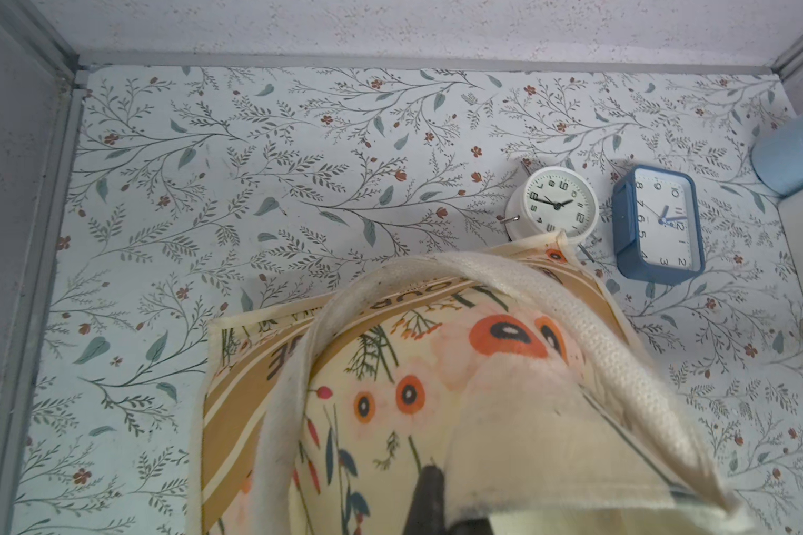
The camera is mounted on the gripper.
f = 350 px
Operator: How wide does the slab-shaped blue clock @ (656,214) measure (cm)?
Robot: About 11.7 cm across.
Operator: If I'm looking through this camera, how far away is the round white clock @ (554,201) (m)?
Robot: About 0.439 m.
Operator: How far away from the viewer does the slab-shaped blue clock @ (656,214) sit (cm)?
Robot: Somewhere near 47.2 cm.
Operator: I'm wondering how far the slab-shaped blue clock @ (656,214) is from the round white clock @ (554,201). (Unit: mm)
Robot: 150 mm or so.
